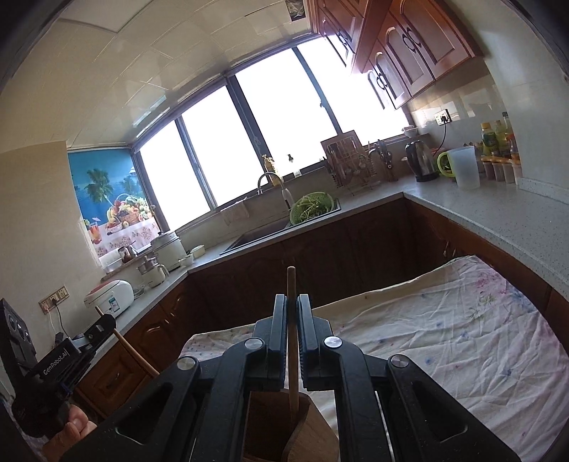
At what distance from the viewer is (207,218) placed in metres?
1.864

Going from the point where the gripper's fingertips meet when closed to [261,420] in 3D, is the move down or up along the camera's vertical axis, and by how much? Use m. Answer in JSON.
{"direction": "down", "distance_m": 0.141}

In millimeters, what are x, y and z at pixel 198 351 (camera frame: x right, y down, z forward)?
(-247, 294, 510)

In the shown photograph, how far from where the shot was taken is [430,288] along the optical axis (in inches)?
14.71

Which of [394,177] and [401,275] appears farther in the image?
[394,177]

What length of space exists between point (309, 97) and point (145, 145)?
72.30 inches

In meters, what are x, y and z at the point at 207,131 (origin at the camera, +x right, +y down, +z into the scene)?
(-0.776, -1.075, 1.791)

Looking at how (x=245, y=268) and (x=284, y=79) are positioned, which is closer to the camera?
(x=245, y=268)

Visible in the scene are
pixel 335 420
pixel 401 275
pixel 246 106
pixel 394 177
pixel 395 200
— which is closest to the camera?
pixel 335 420

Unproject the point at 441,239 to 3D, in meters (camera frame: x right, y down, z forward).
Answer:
(0.582, -0.016, 0.694)

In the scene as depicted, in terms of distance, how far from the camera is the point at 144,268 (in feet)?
4.281

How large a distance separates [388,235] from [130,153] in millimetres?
2639

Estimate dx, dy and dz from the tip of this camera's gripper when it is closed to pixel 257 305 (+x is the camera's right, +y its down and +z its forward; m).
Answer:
(-0.209, 0.368, 1.254)

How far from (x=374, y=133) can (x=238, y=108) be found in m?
1.205

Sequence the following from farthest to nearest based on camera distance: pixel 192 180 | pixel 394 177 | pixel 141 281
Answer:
pixel 192 180 → pixel 141 281 → pixel 394 177

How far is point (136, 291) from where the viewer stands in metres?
1.297

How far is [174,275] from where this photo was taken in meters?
1.421

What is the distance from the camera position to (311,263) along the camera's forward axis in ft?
4.008

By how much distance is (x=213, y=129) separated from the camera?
1780 millimetres

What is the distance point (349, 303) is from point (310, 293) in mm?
874

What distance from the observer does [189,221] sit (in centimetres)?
205.6

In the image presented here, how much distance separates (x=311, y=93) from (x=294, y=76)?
0.232 m

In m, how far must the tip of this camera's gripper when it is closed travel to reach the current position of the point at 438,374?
0.267

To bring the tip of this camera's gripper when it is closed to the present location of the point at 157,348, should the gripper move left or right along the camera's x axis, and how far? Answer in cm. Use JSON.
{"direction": "left", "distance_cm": 71.9}

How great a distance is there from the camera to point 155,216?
6.781ft

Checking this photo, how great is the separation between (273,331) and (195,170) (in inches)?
85.37

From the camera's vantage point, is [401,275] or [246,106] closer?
[401,275]
